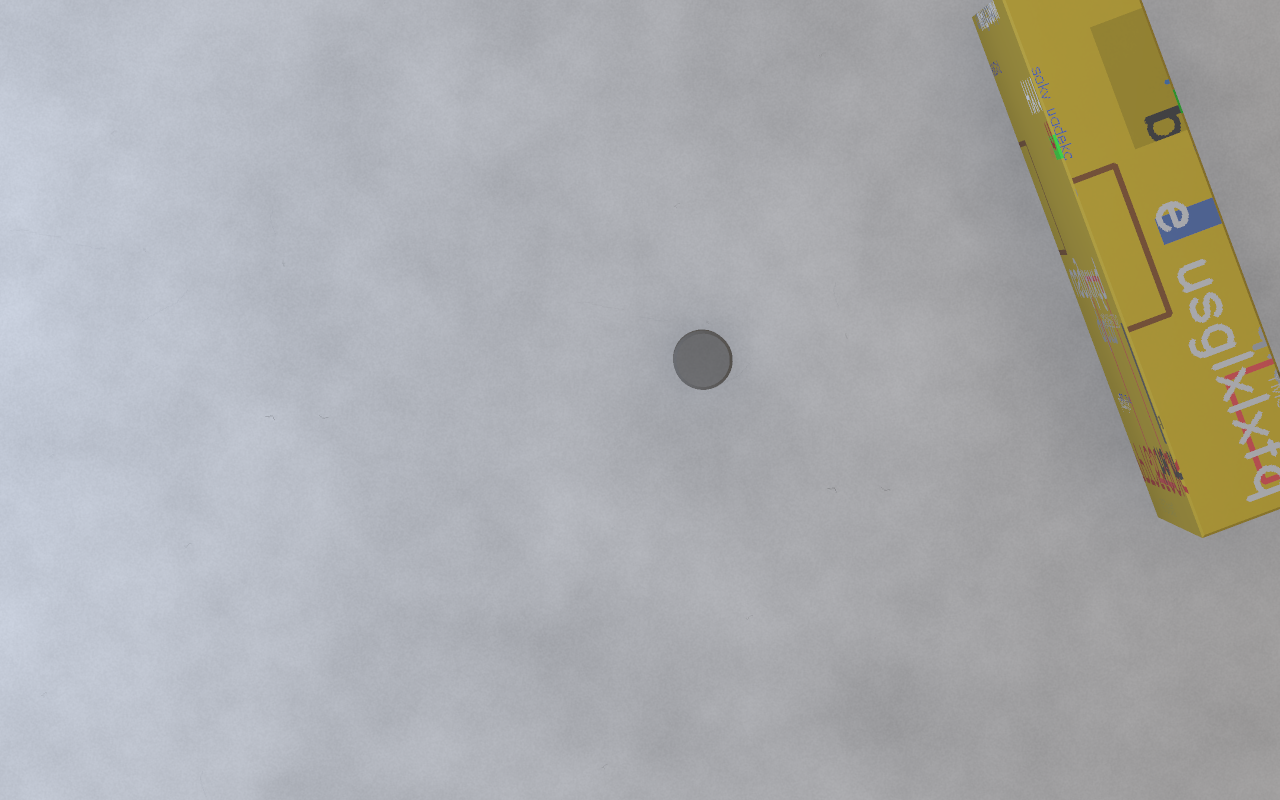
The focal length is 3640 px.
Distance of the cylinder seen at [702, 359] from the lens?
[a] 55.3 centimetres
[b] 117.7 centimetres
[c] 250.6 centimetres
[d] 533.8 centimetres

[b] 117.7 centimetres

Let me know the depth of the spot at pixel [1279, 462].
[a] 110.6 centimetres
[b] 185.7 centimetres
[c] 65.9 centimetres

[a] 110.6 centimetres

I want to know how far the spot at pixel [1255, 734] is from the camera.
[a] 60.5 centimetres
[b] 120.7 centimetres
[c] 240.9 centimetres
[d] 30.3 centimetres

[b] 120.7 centimetres

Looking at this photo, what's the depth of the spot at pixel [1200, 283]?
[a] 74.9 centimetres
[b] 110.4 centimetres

[b] 110.4 centimetres

